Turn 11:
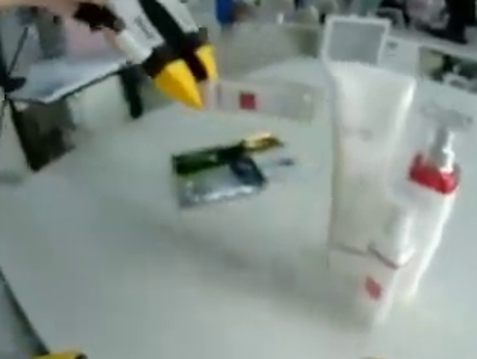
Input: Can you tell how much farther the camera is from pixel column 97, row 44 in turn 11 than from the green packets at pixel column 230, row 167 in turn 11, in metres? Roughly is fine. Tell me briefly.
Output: Estimated 0.27 metres.
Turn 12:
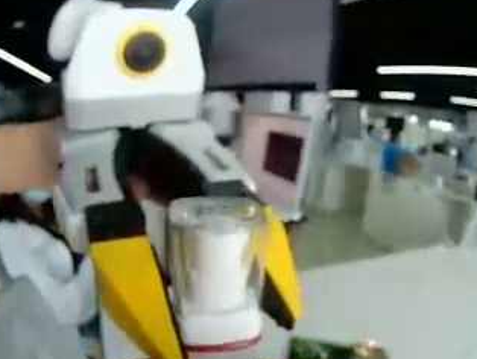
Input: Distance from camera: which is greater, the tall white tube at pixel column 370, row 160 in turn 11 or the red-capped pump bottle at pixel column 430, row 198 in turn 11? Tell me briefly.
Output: It would be the tall white tube.
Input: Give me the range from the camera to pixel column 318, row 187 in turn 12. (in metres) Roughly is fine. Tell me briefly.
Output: Depth: 3.79 metres.
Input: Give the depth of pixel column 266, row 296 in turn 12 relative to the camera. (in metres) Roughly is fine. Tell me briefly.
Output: 0.11 metres.
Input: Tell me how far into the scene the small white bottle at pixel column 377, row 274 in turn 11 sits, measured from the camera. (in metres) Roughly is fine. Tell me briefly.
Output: About 0.20 metres from the camera.
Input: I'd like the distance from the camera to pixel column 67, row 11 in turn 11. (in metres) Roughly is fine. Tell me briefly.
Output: Around 0.27 metres.
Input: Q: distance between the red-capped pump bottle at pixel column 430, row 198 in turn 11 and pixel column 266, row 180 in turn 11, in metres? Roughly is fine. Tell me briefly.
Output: ~0.25 metres
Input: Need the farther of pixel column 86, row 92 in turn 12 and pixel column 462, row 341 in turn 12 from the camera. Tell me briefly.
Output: Looks like pixel column 462, row 341 in turn 12.
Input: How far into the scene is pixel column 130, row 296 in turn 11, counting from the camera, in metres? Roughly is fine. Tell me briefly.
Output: It's 0.28 metres away.
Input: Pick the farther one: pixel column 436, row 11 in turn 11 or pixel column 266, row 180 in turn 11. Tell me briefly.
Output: The more distant is pixel column 436, row 11 in turn 11.
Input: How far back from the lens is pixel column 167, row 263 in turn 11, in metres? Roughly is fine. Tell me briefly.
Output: It's 0.31 metres away.
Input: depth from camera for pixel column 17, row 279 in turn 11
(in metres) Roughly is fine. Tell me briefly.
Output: It's roughly 0.30 metres from the lens.
